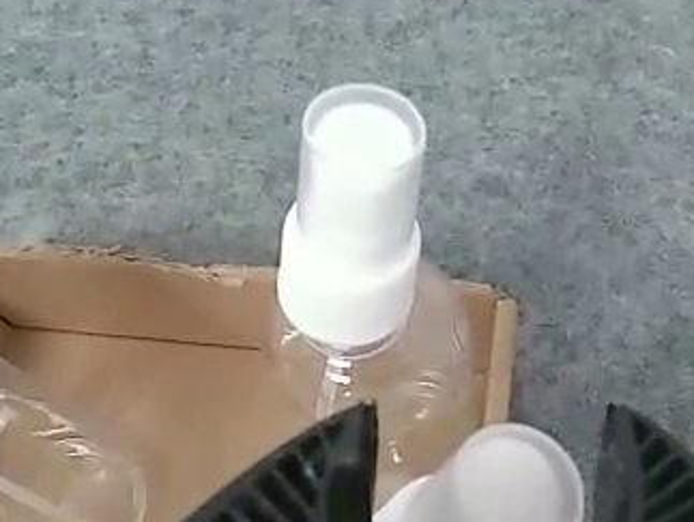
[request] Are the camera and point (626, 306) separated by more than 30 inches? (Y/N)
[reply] N
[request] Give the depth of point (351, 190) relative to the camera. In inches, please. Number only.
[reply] 5.6
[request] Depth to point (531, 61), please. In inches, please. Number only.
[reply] 13.2
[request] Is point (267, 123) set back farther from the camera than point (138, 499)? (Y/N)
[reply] Y
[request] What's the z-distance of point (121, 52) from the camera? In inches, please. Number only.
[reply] 14.5
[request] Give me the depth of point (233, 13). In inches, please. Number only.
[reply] 14.4
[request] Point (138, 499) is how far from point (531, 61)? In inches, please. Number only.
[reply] 7.5
